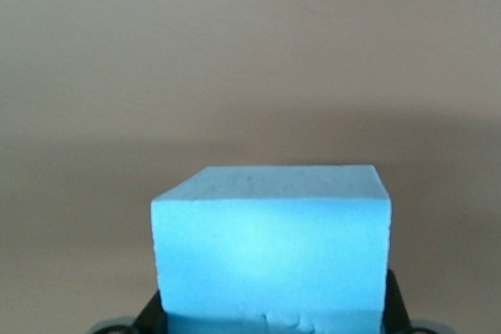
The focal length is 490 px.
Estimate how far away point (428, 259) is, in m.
0.279
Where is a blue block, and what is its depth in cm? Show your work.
Pixel: (271, 254)
Edge pixels: (161, 290), (383, 290)
Size in pixels = 383 - 161 = 222 px
Actual size ≈ 5.7 cm
Distance from the camera = focal length · actual size / size in pixels = 490 · 5.7 / 222 = 12.6 cm
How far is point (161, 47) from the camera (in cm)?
25.4
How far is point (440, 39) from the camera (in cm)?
25.9
